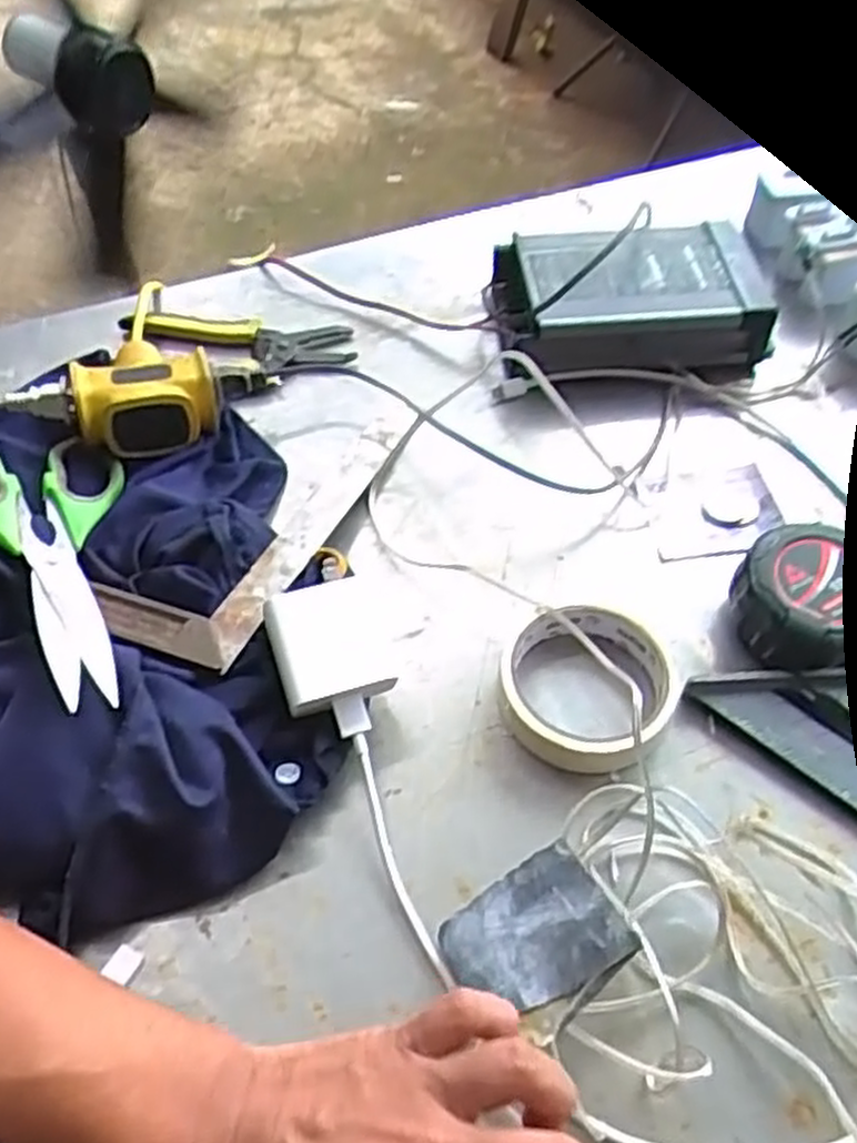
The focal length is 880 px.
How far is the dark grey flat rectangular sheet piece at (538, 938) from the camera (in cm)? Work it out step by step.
Endpoints: (459, 985), (599, 884)
Real span ~ 7.3 cm
Apparent span = sqrt((599 - 459)**2 + (985 - 884)**2) = 173 px
Depth = focal length * real span / apparent span = 880 * 7.3 / 173 = 37.1 cm
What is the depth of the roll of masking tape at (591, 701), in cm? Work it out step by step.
Endpoints: (498, 689), (681, 689)
Real span ~ 9.3 cm
Apparent span = 681 - 498 = 183 px
Depth = focal length * real span / apparent span = 880 * 9.3 / 183 = 44.7 cm
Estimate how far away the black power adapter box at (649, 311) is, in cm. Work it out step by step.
Endpoints: (487, 309), (772, 290)
Real span ~ 20.0 cm
Apparent span = sqrt((772 - 487)**2 + (309 - 290)**2) = 286 px
Depth = focal length * real span / apparent span = 880 * 20.0 / 286 = 61.5 cm
